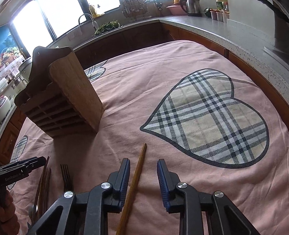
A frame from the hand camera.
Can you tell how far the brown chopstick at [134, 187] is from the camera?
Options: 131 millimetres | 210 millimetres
131 millimetres
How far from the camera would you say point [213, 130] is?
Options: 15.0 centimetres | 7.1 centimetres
15.0 centimetres
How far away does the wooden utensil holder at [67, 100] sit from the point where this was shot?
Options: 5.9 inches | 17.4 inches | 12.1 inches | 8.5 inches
5.9 inches
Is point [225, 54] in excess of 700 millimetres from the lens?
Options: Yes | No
No
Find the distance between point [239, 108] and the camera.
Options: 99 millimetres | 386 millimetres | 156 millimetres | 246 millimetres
156 millimetres
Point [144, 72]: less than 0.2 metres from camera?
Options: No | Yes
No
